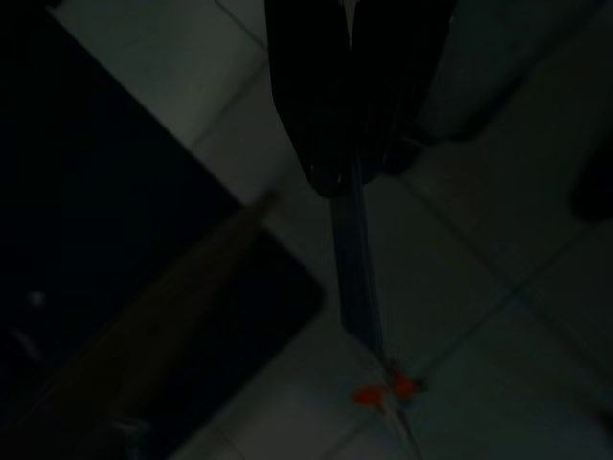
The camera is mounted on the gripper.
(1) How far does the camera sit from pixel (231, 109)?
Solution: roughly 27.5 inches
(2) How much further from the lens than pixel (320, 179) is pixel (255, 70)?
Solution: roughly 24.4 inches
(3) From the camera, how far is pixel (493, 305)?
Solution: roughly 26.1 inches
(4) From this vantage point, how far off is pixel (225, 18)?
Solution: roughly 28.1 inches
